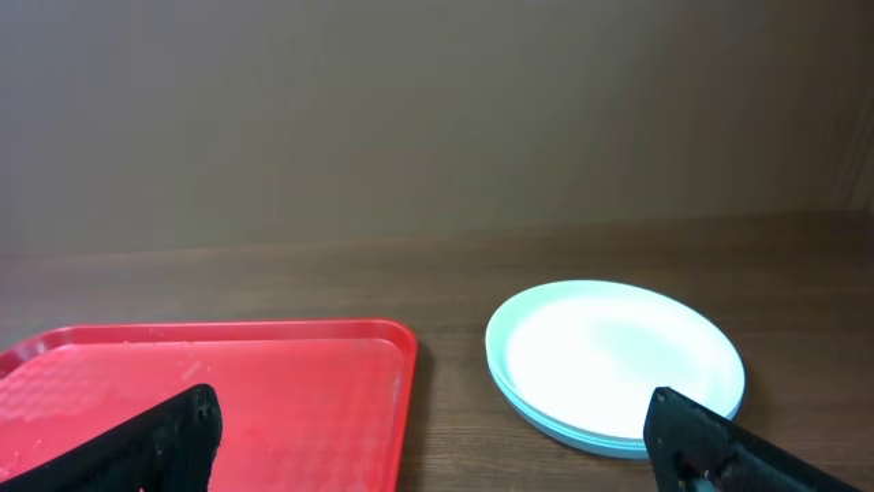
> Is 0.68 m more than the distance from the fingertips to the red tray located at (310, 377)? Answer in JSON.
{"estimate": true}
